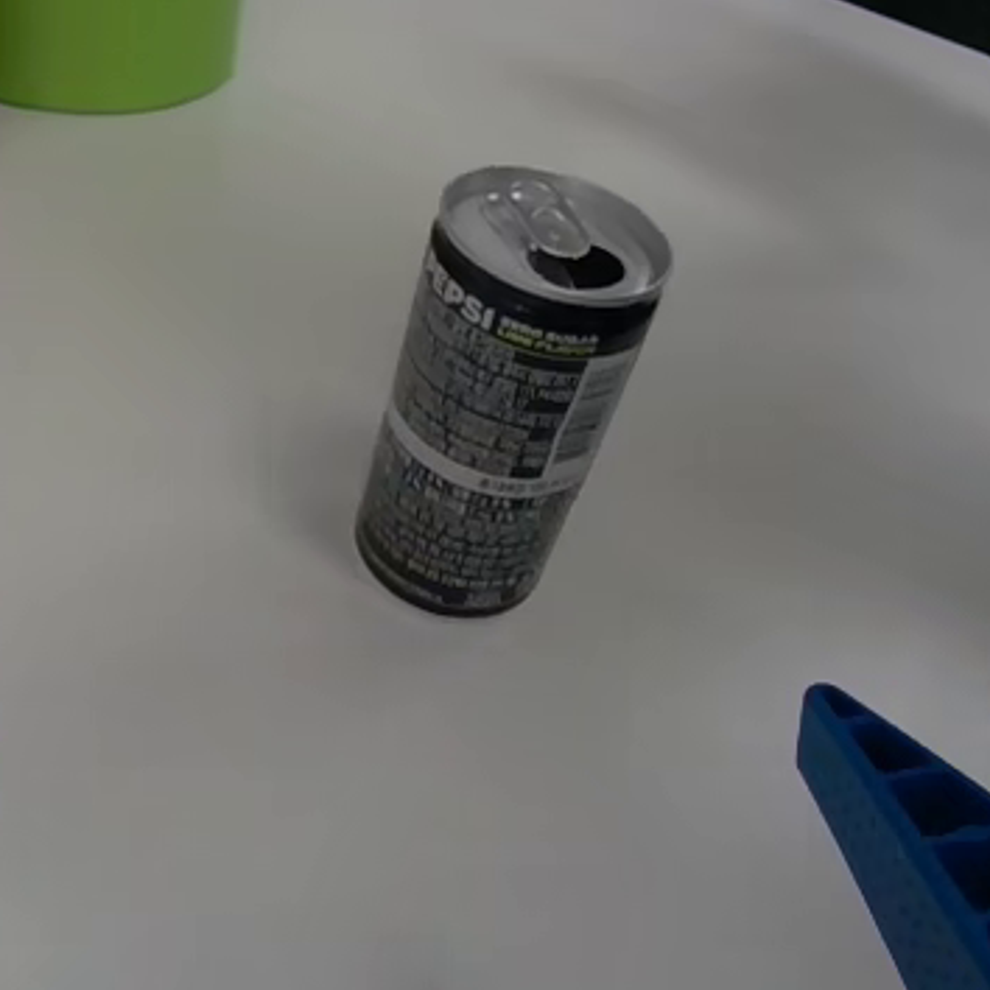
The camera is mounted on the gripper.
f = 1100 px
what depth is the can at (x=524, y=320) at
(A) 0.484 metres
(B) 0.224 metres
B
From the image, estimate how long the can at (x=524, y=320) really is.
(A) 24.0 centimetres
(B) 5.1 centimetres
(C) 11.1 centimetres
C
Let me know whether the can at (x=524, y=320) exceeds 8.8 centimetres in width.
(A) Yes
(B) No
B
